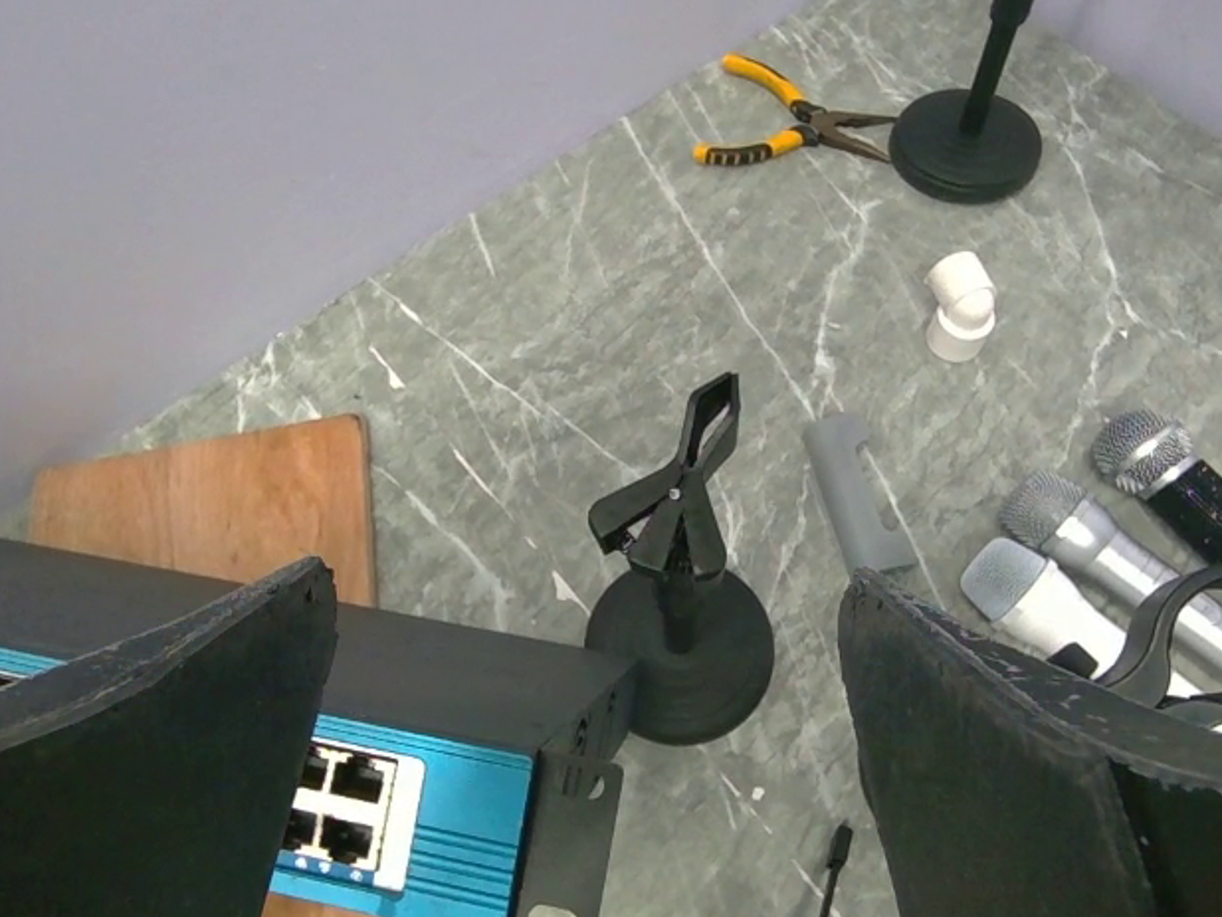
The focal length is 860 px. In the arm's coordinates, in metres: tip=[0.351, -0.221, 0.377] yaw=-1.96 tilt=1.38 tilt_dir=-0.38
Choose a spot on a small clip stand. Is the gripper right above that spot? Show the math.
Small clip stand: pixel (678, 618)
Going straight down, the gripper lands at: (648, 821)
Error right in the picture ≈ 0.018 m
Error up in the picture ≈ 0.087 m
Picture right, in the arm's axes = (cos(yaw), sin(yaw)) = (cos(-1.96), sin(-1.96)) = (-0.379, -0.925)
Picture up, in the arm's axes = (-sin(yaw), cos(yaw)) = (0.925, -0.379)
Move = error right × picture right + error up × picture up = 0.018 × (-0.379, -0.925) + 0.087 × (0.925, -0.379) = (0.074, -0.050) m
New position = tip + move = (0.351, -0.221) + (0.074, -0.050) = (0.425, -0.271) m
Length of the move = √(0.074² + (-0.050)²) = 0.089 m
Lined up (within 0.02 m)? 0.089 ≥ 0.02, so no
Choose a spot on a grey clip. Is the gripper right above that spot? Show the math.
Grey clip: pixel (878, 549)
Going straight down, the gripper lands at: (648, 821)
Error right in the picture ≈ 0.137 m
Error up in the picture ≈ 0.148 m
Picture right, in the arm's axes = (cos(yaw), sin(yaw)) = (cos(-1.96), sin(-1.96)) = (-0.379, -0.925)
Picture up, in the arm's axes = (-sin(yaw), cos(yaw)) = (0.925, -0.379)
Move = error right × picture right + error up × picture up = 0.137 × (-0.379, -0.925) + 0.148 × (0.925, -0.379) = (0.085, -0.183) m
New position = tip + move = (0.351, -0.221) + (0.085, -0.183) = (0.436, -0.404) m
Length of the move = √(0.085² + (-0.183)²) = 0.202 m
Lined up (within 0.02 m)? 0.202 ≥ 0.02, so no
